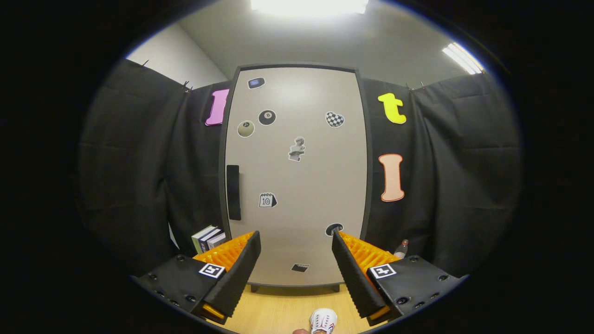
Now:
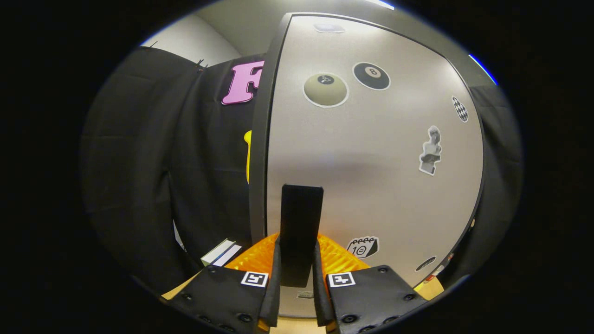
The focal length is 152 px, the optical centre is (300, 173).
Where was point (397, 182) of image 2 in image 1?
[276, 165]
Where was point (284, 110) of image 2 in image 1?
[230, 139]
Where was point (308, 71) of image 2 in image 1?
[240, 118]
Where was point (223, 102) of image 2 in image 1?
[206, 123]
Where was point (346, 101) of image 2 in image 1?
[253, 133]
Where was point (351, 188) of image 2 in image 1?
[255, 168]
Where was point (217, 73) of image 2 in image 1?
[200, 97]
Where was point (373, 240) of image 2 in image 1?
[272, 194]
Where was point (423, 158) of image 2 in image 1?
[290, 154]
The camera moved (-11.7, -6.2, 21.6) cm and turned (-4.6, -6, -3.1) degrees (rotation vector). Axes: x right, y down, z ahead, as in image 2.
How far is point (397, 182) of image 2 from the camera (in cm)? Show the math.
Same point in image 1: (276, 165)
Lens distortion: too large to triangulate
Depth ≈ 13.5 cm
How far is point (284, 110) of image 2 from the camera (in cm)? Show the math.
Same point in image 1: (230, 139)
Lens distortion: too large to triangulate
Depth ≈ 13.4 cm
